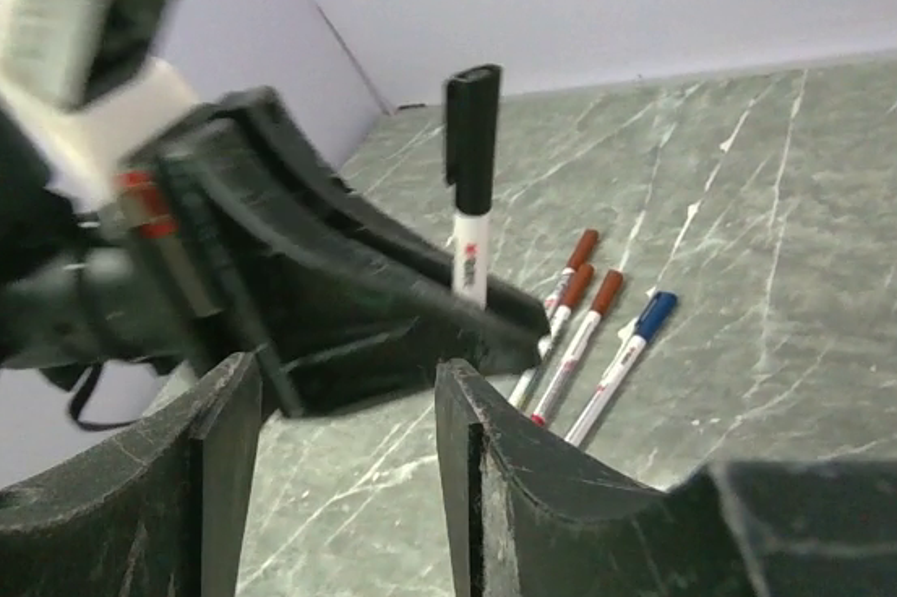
Compared with the fingertips, the black pen cap sits off to the side by 1.2 in to the right.
Compared with the jaws, the blue-capped pen is off to the right.
